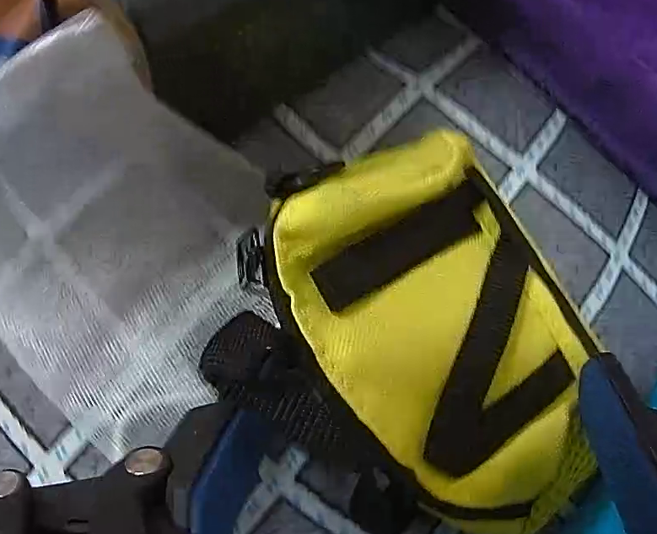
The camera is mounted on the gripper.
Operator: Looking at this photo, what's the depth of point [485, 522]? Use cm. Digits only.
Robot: 10.3
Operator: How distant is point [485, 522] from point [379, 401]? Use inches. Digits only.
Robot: 1.5
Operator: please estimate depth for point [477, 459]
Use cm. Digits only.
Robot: 10.4
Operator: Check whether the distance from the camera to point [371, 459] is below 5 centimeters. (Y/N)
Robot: N
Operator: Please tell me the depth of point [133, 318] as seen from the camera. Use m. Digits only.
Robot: 0.123
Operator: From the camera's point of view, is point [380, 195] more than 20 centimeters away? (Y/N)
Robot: N
